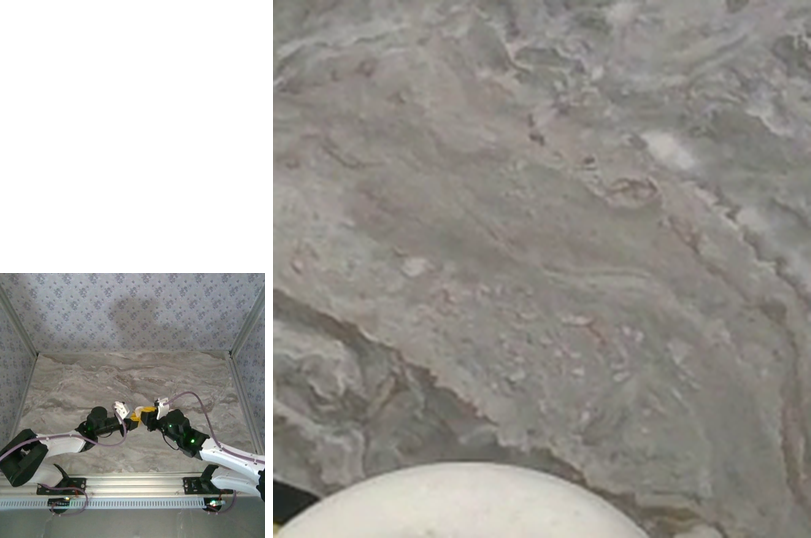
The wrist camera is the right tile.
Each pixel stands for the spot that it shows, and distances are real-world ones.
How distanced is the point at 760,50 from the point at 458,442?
21.4cm

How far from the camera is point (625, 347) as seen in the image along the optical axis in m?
0.370

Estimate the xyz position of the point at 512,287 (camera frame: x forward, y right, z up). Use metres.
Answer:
(0.408, -0.012, -0.007)

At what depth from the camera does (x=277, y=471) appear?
382mm

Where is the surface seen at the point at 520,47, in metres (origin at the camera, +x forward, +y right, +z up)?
(0.518, -0.011, 0.109)

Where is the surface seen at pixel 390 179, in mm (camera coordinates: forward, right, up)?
(481, -70, 41)

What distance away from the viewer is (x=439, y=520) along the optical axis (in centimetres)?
9.8

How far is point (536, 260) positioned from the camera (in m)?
0.413

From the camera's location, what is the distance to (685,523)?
0.318 meters

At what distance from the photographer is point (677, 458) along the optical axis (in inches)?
13.17

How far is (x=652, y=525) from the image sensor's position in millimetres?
321

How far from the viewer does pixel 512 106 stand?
1.596 feet

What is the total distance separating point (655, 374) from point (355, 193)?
189mm

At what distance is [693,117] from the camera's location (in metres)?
0.440
